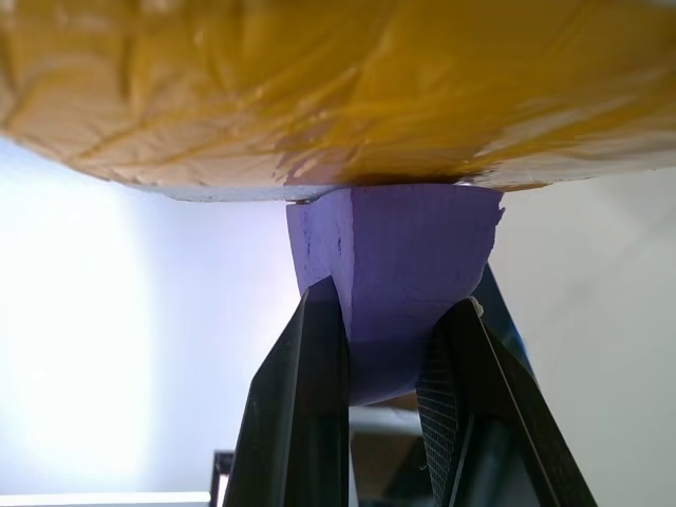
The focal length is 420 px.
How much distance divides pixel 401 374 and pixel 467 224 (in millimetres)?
31

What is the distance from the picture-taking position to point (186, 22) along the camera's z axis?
0.117 feet

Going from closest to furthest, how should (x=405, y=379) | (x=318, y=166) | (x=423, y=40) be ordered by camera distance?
1. (x=423, y=40)
2. (x=318, y=166)
3. (x=405, y=379)

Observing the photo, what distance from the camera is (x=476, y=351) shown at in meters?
0.07

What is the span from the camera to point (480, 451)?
63 mm

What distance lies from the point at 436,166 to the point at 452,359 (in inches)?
1.20

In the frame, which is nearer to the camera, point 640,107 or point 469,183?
point 640,107

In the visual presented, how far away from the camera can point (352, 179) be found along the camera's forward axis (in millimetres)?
60

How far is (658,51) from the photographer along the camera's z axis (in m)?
0.04

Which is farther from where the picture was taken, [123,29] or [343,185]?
[343,185]

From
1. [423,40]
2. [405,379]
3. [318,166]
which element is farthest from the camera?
[405,379]

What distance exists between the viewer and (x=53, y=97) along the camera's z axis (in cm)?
4.4

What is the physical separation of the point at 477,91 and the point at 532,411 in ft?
0.16

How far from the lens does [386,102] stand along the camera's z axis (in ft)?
0.15

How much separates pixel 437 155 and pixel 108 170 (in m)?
0.05

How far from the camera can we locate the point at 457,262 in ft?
0.22

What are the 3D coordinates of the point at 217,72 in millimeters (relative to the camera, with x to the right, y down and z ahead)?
(-12, -18, 41)

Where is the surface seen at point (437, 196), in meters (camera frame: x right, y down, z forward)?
(0.014, -0.008, 0.061)

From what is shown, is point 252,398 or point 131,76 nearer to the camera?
point 131,76

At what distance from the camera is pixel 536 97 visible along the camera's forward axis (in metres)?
0.05

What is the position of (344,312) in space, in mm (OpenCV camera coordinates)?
(1, 10, 70)

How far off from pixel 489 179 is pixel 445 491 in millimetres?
53
